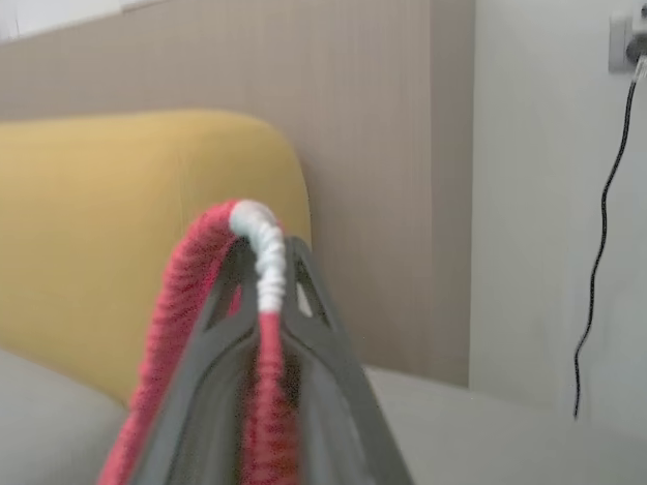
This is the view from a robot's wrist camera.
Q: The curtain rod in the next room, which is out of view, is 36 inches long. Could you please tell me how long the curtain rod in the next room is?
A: 36 inches
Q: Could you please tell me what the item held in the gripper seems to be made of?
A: It seems to be made of soft, ribbed knitted fabric.
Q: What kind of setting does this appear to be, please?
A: It appears to be an indoor room with padded seating.
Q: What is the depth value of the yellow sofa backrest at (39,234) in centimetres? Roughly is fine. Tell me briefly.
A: Close to 69 centimetres.
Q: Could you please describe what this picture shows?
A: A grey gripper holds a pinkish-red ribbed fabric item with a white edge, in front of a yellow padded backrest, a wood-look panel and a pale wall with a dark cord hanging from a socket.
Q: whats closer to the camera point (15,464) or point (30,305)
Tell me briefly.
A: Point (15,464) is closer to the camera.
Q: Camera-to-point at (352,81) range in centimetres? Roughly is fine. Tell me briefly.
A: The point at (352,81) sits about 75 centimetres away.
